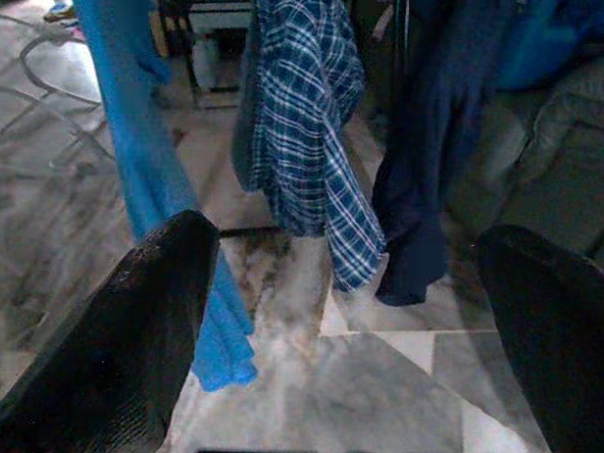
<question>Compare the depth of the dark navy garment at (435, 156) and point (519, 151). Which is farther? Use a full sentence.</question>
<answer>Given the dark navy garment at (435, 156) and point (519, 151), the farther one from the lens is point (519, 151).</answer>
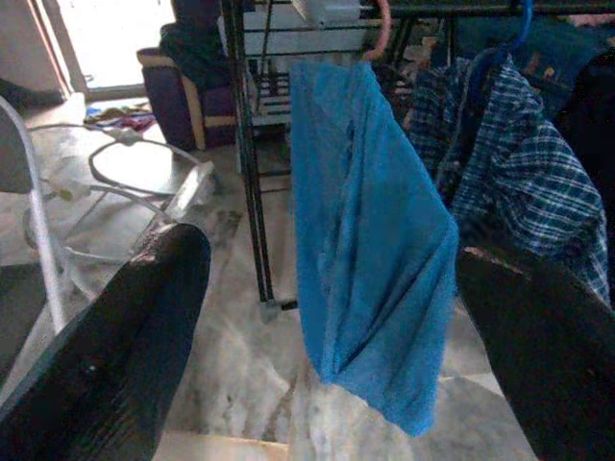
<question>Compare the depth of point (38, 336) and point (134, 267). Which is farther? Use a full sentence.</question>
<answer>Given point (38, 336) and point (134, 267), the farther one from the lens is point (38, 336).</answer>
